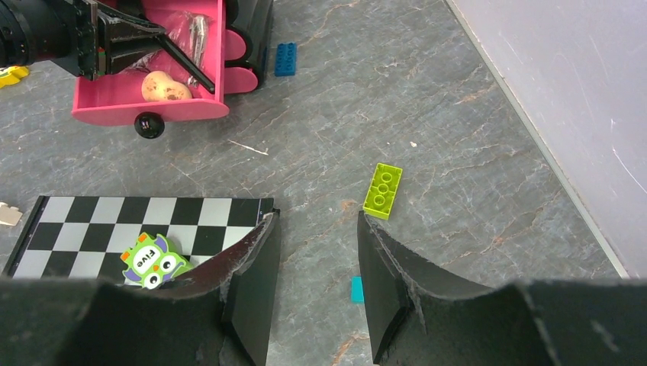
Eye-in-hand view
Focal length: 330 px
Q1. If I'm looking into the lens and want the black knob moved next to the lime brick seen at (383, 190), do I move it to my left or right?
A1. left

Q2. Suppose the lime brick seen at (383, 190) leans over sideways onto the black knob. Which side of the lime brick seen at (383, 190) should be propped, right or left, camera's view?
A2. left

